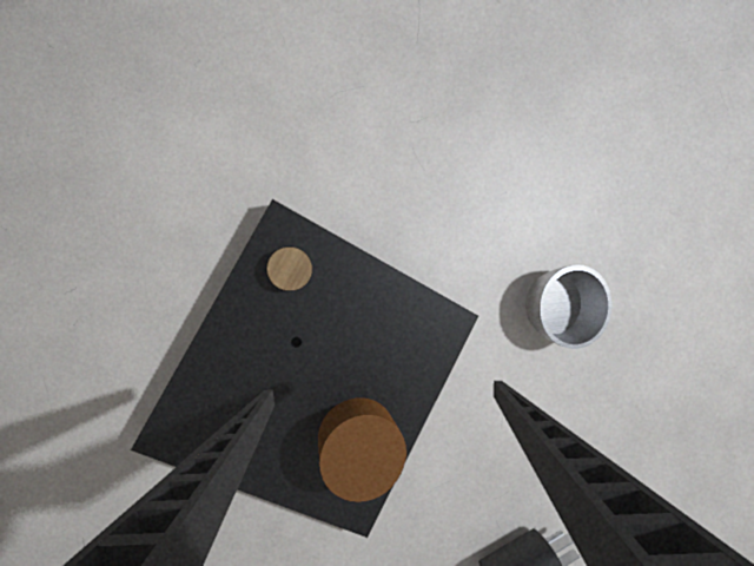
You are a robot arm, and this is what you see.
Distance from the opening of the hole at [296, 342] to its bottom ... 1.1 cm
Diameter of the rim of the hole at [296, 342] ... 0.6 cm
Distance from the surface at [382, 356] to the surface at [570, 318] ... 14.9 cm
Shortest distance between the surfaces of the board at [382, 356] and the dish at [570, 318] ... 4.1 cm
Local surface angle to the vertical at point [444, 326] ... 90°
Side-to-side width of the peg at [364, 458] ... 4.7 cm
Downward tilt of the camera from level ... 78°
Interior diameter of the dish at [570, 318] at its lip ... 5.1 cm
